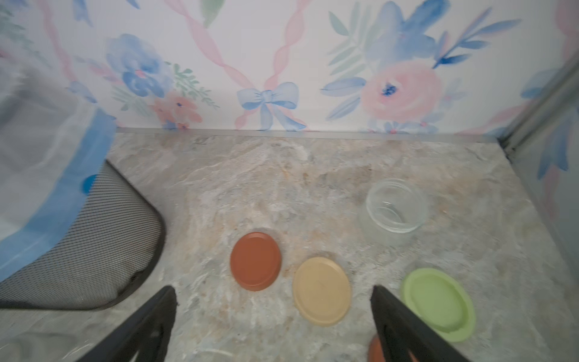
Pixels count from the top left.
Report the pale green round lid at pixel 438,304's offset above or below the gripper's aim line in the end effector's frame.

6.6 inches down

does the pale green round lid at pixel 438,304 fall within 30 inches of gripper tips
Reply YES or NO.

YES

